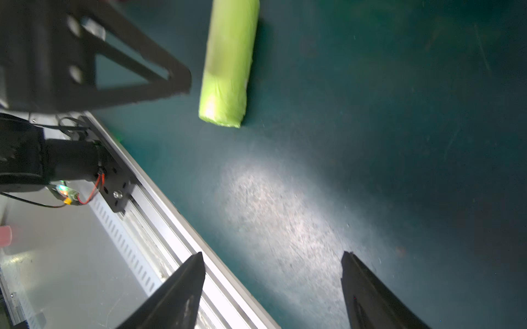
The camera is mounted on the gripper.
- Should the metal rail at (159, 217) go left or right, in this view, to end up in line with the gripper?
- Right.
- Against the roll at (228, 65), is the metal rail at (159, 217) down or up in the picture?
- Down.
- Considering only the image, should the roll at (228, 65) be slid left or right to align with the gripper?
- Right.
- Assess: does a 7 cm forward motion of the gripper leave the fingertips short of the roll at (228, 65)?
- Yes.
